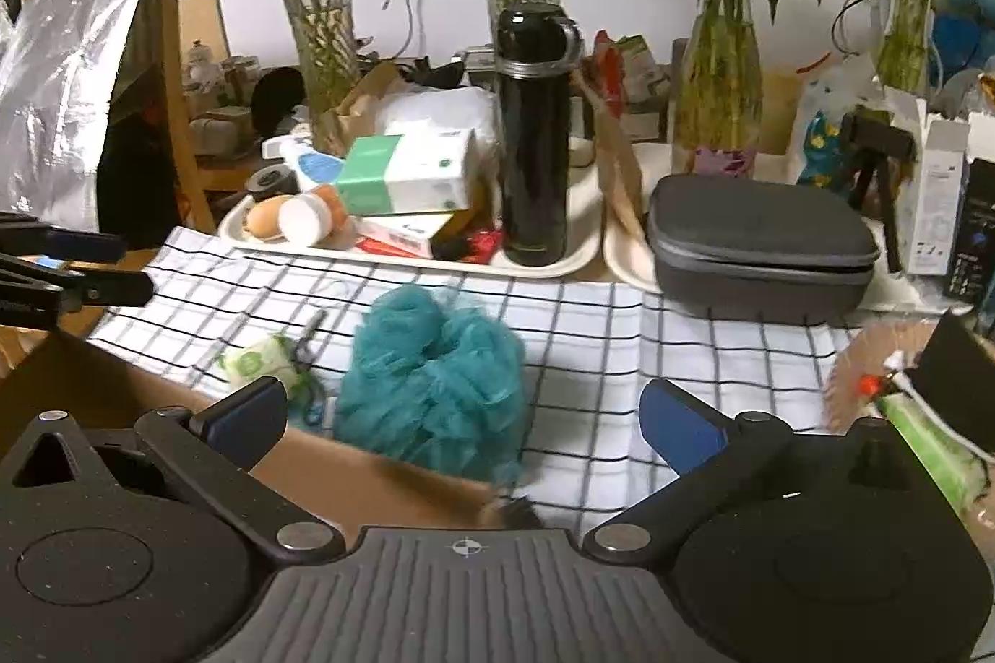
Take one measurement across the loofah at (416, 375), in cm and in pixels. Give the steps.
True size ≈ 11.2 cm
Edge pixels: (350, 357), (529, 408)
Size in the image = √((529 − 350)² + (408 − 357)²) = 186 px
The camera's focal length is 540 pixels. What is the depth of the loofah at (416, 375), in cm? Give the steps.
Depth = focal length × true size ÷ size in the image = 540 × 11.2 ÷ 186 = 32.5 cm
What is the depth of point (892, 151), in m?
0.400
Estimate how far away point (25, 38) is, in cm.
69.1
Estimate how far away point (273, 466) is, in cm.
19.4
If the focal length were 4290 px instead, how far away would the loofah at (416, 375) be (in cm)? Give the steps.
Depth = focal length × true size ÷ size in the image = 4290 × 11.2 ÷ 186 = 258.3 cm
